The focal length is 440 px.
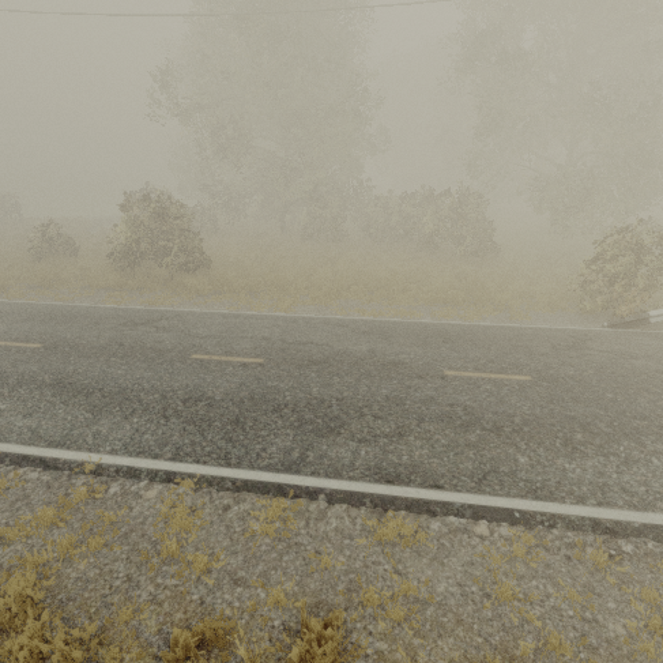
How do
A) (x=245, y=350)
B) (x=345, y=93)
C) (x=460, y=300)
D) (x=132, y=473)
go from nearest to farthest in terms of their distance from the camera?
(x=132, y=473), (x=245, y=350), (x=460, y=300), (x=345, y=93)

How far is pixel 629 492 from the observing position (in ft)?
20.4

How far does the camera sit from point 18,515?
20.2 ft

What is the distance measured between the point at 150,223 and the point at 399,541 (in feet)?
51.4

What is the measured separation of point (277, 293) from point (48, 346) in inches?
294

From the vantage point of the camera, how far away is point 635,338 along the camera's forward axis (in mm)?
11371

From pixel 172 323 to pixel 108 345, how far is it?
199 cm

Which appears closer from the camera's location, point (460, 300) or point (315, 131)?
point (460, 300)

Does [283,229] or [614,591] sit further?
[283,229]

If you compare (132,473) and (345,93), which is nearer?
(132,473)

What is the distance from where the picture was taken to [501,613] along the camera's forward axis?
4807 millimetres

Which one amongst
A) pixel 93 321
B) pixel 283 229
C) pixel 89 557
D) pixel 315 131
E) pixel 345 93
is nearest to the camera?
pixel 89 557

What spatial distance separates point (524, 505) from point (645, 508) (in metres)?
1.60

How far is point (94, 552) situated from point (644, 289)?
14.1 m

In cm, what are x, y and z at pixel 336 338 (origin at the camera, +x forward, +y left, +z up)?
(1141, -14, -16)

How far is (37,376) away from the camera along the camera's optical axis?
31.2 ft

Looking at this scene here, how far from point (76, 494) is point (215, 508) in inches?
79.2

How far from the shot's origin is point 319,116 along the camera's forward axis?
2303 centimetres

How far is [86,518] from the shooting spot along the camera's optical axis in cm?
611

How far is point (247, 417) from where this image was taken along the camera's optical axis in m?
8.00

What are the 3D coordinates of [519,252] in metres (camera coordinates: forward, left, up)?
(21.53, -9.33, 3.96)

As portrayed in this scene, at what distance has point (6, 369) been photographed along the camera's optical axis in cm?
983

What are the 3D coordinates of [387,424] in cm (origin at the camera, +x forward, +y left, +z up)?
(774, -98, -162)
